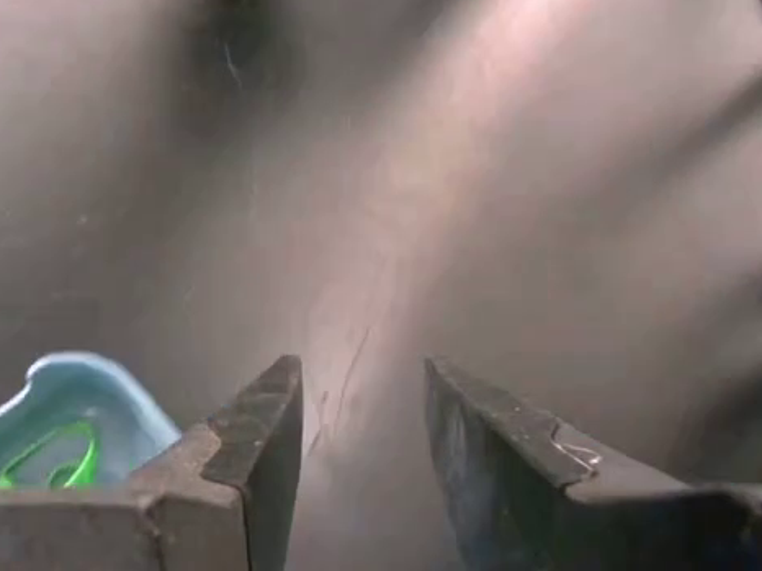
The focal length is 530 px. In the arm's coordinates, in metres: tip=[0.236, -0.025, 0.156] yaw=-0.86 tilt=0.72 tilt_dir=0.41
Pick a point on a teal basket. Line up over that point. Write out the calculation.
Teal basket: at (58, 414)
Where the gripper would land: (255, 430)
Error right in the image ~ -0.087 m
Error up in the image ~ 0.003 m
Image right, in the arm's axes = (cos(yaw), sin(yaw)) = (cos(-0.86), sin(-0.86)) = (0.652, -0.758)
Image up, in the arm's axes = (-sin(yaw), cos(yaw)) = (0.758, 0.652)
Move = error right * image right + error up * image up = -0.087 * (0.652, -0.758) + 0.003 * (0.758, 0.652) = (-0.054, 0.068) m
Goal = tip + move = (0.236, -0.025) + (-0.054, 0.068) = (0.182, 0.043) m
Length of the move = sqrt((-0.054)**2 + 0.068**2) = 0.087 m
Lined up before moving (within 0.02 m)? 0.087 >= 0.02, so no
